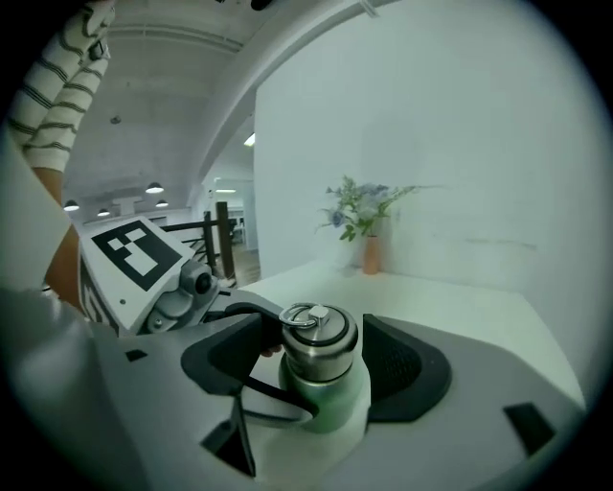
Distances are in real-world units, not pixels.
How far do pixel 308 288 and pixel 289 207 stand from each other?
0.49 metres

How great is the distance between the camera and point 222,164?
11.258 ft

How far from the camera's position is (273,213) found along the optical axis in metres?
0.89

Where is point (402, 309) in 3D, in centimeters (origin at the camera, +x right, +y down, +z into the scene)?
(21.9, 14.7, 28.0)

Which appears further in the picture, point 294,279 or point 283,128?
point 283,128

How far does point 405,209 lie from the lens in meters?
0.40

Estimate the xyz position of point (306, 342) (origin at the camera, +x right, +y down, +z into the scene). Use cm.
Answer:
(-0.1, 5.7, 7.5)

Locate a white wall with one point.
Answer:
(431, 115)

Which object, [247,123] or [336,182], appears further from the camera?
[247,123]

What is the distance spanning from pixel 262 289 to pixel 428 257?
1.714 ft

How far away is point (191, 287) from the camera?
0.286 feet

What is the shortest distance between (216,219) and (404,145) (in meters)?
2.24

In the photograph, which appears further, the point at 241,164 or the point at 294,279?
the point at 241,164

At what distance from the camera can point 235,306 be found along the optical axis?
12.1 cm

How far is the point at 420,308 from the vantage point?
268 mm

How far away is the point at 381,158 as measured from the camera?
41.5cm

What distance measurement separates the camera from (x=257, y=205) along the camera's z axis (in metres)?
1.02

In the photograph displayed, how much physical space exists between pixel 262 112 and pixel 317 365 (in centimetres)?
134.0
